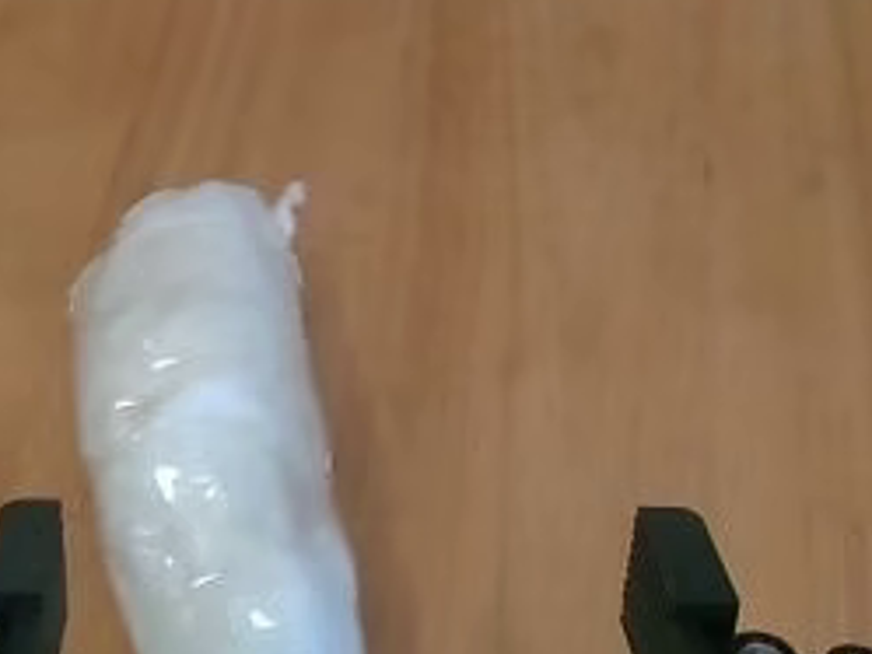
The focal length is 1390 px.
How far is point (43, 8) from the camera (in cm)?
42.5
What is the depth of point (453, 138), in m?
0.332
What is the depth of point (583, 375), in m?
0.279
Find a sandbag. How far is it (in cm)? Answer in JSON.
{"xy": [229, 505], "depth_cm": 24.3}
